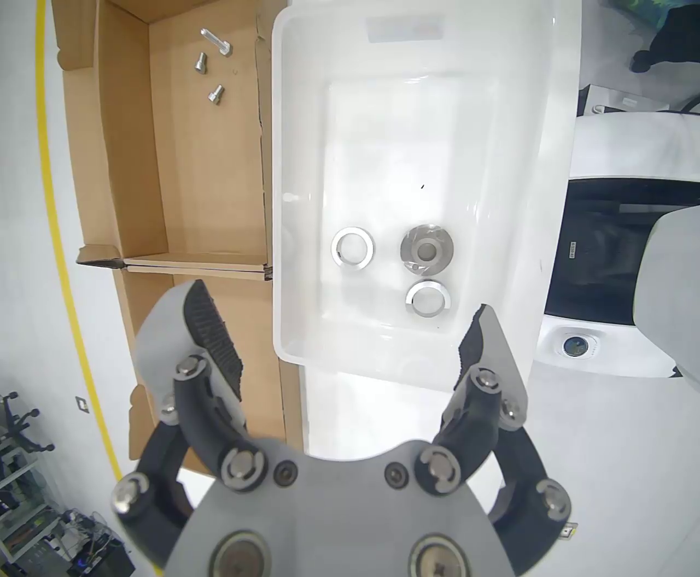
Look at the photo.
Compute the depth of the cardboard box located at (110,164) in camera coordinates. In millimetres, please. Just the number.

301

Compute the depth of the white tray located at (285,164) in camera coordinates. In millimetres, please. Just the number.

225

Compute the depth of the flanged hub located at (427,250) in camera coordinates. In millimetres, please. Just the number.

272

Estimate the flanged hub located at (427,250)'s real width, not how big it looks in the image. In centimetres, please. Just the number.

5.6

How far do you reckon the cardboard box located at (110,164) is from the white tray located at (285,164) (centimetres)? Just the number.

25.0

